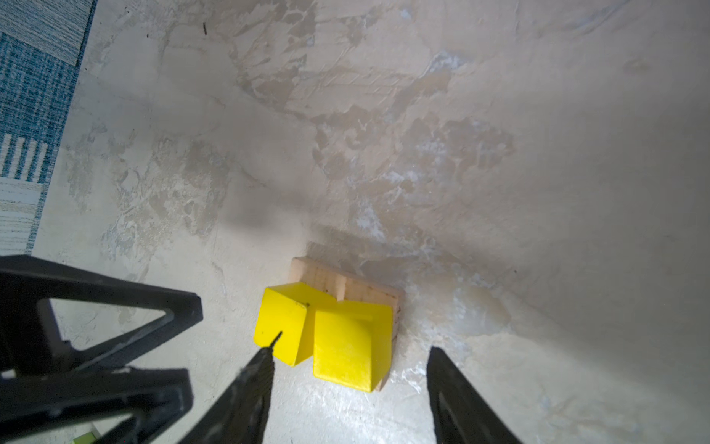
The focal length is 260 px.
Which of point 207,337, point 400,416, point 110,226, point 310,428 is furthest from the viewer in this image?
point 110,226

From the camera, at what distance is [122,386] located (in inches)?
3.15

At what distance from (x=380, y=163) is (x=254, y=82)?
146 millimetres

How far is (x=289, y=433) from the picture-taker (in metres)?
0.177

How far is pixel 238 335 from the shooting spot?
0.206 m

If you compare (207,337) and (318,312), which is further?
(207,337)

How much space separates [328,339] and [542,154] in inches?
5.39

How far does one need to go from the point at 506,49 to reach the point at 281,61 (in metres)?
0.167

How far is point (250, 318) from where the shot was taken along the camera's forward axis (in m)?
0.202

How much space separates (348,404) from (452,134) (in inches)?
6.51

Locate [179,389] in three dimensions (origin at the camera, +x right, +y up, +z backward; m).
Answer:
(-0.061, -0.055, -0.089)

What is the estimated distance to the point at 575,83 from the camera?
12.8 centimetres

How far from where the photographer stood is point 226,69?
0.246m

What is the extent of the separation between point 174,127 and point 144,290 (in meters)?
0.218

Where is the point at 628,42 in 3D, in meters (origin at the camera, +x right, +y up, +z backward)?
(0.128, 0.079, -0.121)

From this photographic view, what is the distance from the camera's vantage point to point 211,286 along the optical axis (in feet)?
0.736

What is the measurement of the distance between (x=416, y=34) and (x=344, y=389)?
0.217 metres

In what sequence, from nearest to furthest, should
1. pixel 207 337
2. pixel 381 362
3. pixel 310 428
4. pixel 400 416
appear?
pixel 381 362 < pixel 400 416 < pixel 310 428 < pixel 207 337

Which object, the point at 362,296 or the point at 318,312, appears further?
the point at 362,296

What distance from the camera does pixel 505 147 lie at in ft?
0.455

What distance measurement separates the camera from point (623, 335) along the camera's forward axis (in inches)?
4.44

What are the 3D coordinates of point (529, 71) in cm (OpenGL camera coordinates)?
(9.3, 7.5, -13.7)

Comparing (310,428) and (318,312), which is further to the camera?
(310,428)
